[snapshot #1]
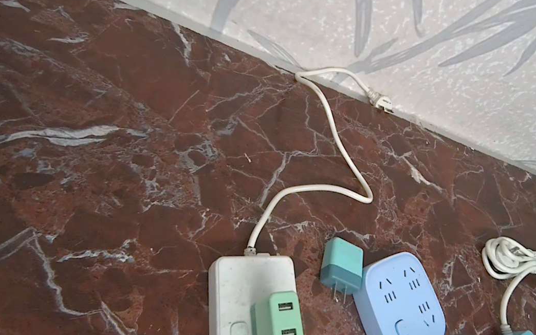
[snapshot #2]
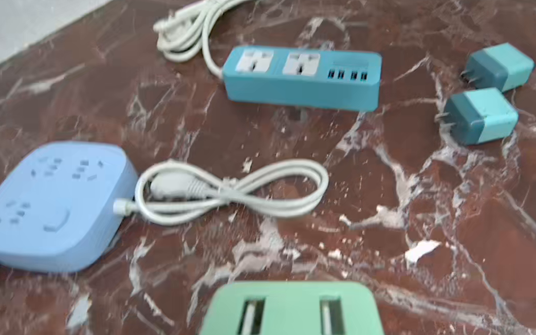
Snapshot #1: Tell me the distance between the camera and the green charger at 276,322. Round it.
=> Approx. 0.27 m
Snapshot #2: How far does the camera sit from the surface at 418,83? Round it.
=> Approx. 0.35 m
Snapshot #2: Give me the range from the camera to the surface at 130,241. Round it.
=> Approx. 0.29 m
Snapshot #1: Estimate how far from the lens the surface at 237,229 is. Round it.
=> Approx. 0.37 m
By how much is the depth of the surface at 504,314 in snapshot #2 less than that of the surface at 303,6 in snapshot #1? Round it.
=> 0.26 m
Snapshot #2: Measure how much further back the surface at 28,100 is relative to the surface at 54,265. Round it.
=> Approx. 0.16 m
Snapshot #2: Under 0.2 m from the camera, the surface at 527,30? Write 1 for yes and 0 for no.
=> 0
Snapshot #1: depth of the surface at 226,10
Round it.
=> Approx. 0.48 m
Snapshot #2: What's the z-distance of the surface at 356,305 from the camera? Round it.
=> Approx. 0.08 m
